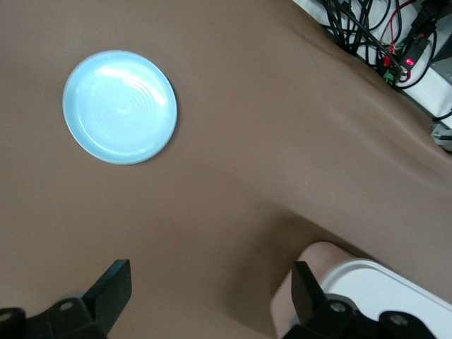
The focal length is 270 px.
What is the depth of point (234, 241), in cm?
53.4
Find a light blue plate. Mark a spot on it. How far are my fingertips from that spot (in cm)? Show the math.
Where the fingertips would meet: at (211, 276), depth ≈ 16.4 cm
Light blue plate: at (120, 109), depth ≈ 47.0 cm
Forward = object depth - fingertip depth = 47.0 - 16.4 = 30.6 cm
Right of the fingertips ≈ -17.6 cm
Down from the fingertips ≈ -17.2 cm
Distance = √(forward² + right² + down²) = √(30.6² + (-17.6)² + (-17.2)²) = 39.3 cm
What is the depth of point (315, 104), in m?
0.509
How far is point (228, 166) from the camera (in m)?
0.510
